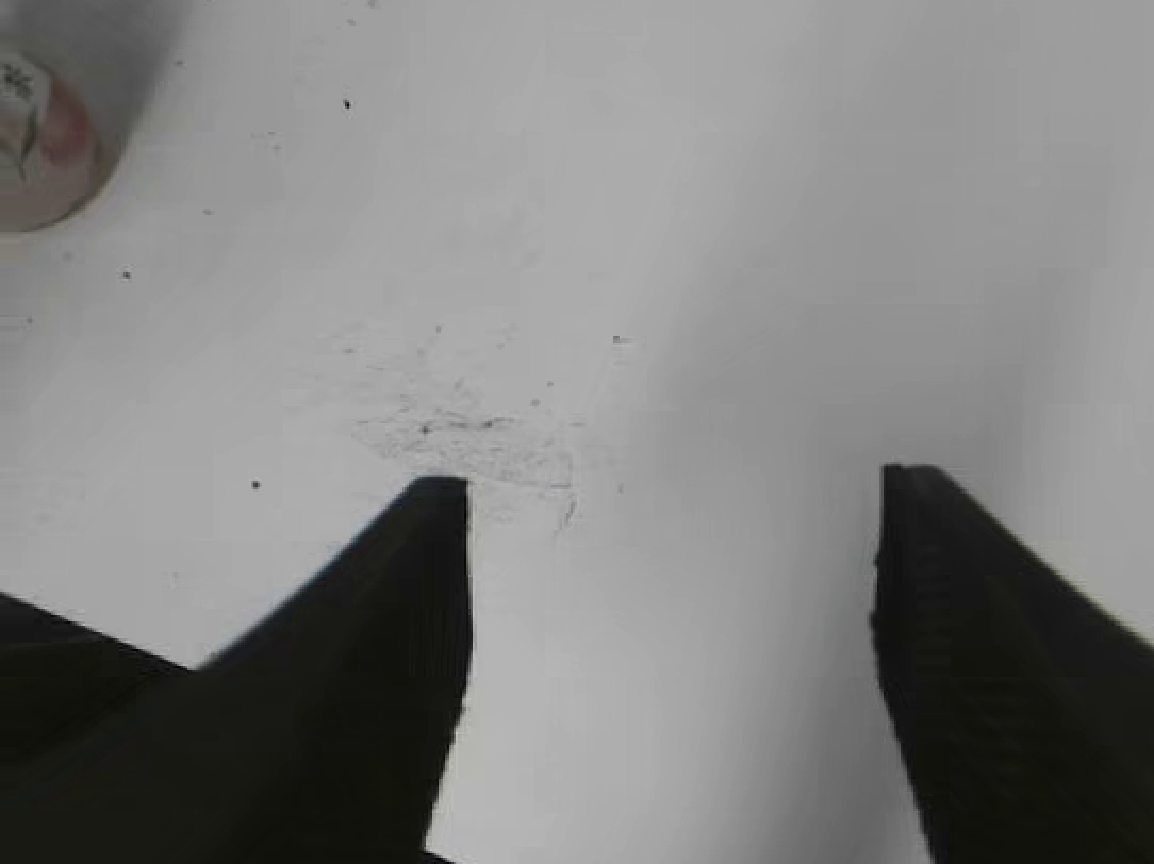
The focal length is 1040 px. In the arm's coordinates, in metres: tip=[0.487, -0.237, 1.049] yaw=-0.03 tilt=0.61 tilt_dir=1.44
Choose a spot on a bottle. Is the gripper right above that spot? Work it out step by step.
Bottle: pixel (33, 147)
Where the gripper would land: (614, 532)
Gap right in the image ≈ -0.197 m
Gap up in the image ≈ 0.131 m
Image right, in the arm's axes = (cos(yaw), sin(yaw)) = (cos(-0.03), sin(-0.03)) = (1.000, -0.030)
Image up, in the arm's axes = (-sin(yaw), cos(yaw)) = (0.030, 1.000)
Move = gap right × image right + gap up × image up = -0.197 × (1.000, -0.030) + 0.131 × (0.030, 1.000) = (-0.193, 0.137) m
New position = tip + move = (0.487, -0.237) + (-0.193, 0.137) = (0.294, -0.100) m
Length of the move = √((-0.193)² + 0.137²) = 0.237 m
Lined up (within 0.02 m)? 0.237 ≥ 0.02, so no
